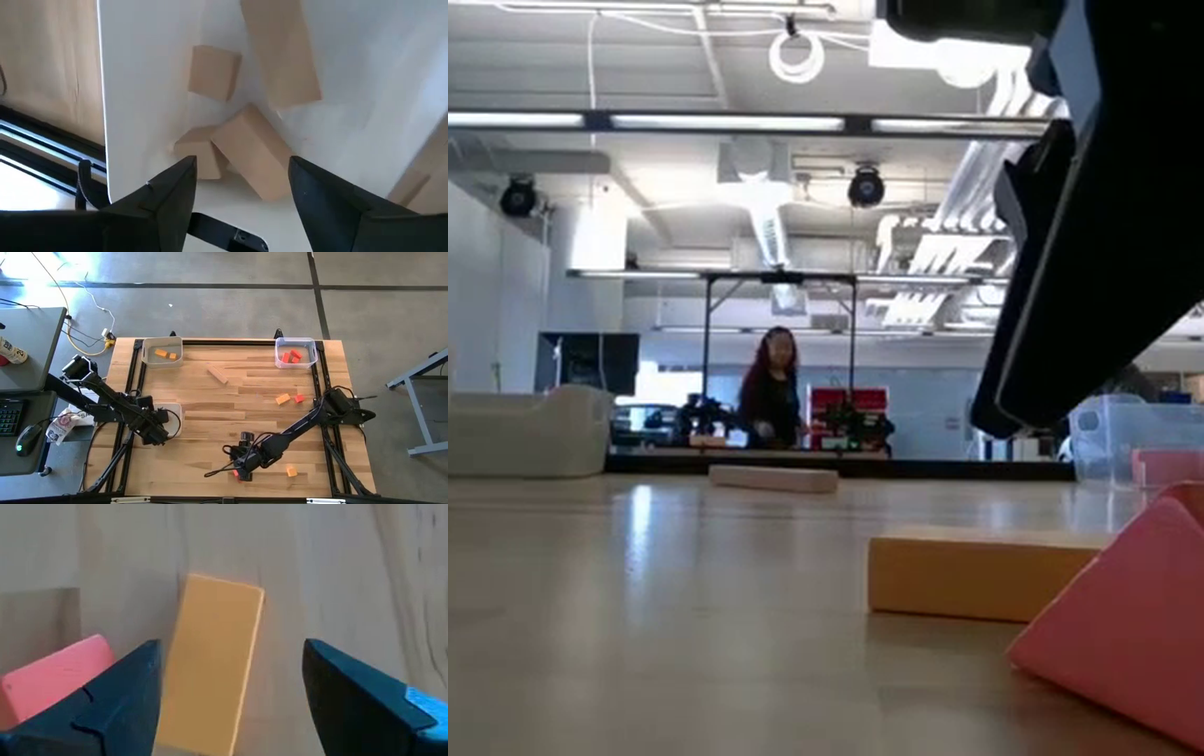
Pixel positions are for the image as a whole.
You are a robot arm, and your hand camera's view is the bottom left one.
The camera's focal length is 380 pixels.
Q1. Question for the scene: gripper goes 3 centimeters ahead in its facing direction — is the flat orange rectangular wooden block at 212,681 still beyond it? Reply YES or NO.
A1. NO

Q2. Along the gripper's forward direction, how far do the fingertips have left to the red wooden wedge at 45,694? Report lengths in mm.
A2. Roughly 9 millimeters

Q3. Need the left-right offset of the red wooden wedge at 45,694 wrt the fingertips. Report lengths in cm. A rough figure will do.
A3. 6 centimeters left

